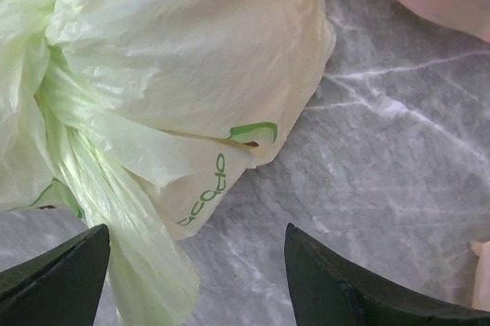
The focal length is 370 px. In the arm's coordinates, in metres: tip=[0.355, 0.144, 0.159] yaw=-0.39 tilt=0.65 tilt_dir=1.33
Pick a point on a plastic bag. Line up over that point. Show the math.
Plastic bag: pixel (114, 93)
Going straight down, the gripper lands at: (205, 209)
Gap right in the image ≈ -0.030 m
Gap up in the image ≈ 0.056 m
Image right, in the arm's axes = (cos(yaw), sin(yaw)) = (cos(-0.39), sin(-0.39)) = (0.925, -0.380)
Image up, in the arm's axes = (-sin(yaw), cos(yaw)) = (0.380, 0.925)
Move = gap right * image right + gap up * image up = -0.030 * (0.925, -0.380) + 0.056 * (0.380, 0.925) = (-0.006, 0.063) m
New position = tip + move = (0.355, 0.144) + (-0.006, 0.063) = (0.349, 0.207) m
Length of the move = sqrt((-0.006)^2 + 0.063^2) = 0.063 m
Lined up before moving (within 0.02 m)? 0.063 >= 0.02, so no
